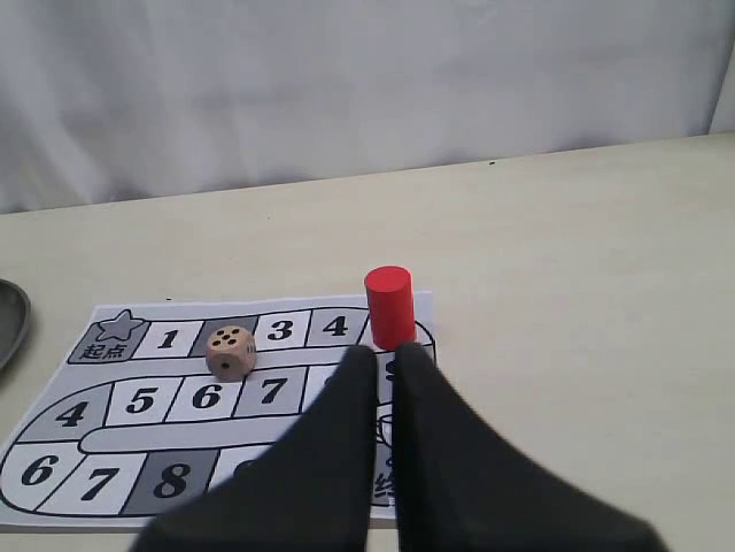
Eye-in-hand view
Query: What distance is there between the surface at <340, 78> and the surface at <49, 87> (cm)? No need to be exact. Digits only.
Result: 33
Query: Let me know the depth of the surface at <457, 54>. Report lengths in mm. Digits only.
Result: 637
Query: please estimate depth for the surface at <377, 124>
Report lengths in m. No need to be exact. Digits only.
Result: 0.68
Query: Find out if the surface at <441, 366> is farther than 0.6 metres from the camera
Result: No.
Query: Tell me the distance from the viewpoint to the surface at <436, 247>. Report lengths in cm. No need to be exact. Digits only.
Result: 54
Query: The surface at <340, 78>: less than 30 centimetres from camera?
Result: No.
